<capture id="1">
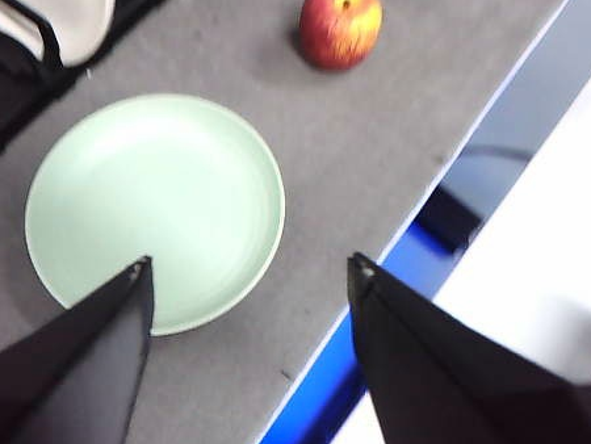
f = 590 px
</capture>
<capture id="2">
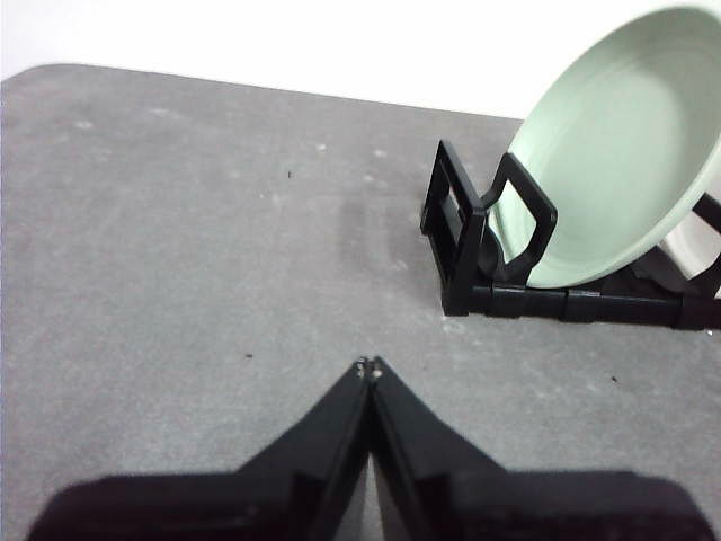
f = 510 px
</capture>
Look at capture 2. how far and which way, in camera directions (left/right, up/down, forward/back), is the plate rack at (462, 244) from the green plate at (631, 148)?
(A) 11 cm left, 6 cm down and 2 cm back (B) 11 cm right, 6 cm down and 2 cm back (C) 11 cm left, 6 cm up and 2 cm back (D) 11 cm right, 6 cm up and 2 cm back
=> A
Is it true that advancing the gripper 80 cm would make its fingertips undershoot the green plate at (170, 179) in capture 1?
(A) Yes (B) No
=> B
